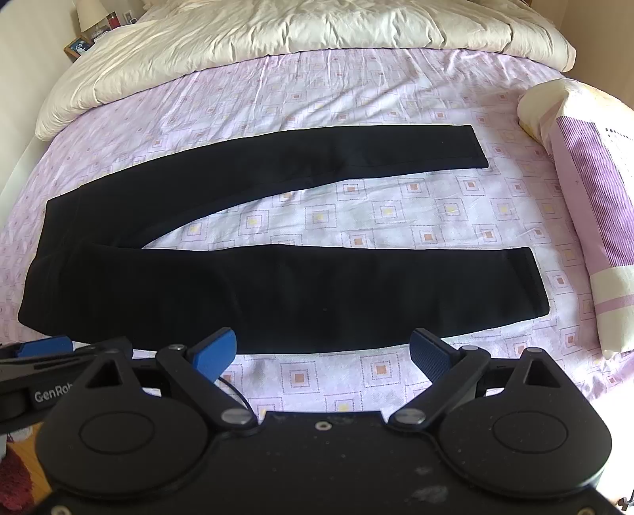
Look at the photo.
1. Estimate the camera's range to the surface at (218,247). Report lengths in m. Roughly is fine.
0.34
2. The surface at (560,313) vs the surface at (244,200), which is nearer the lens?
surface at (560,313)
3. So is the surface at (273,284) further from the camera than 0.2 m, would you say? True or false?
true
4. Check whether the surface at (245,385) lies at a greater depth than the surface at (552,378). True or false?
true
5. I want to know how far the surface at (222,56) is from the camera. Report lengths in m. Roughly is fine.
0.53
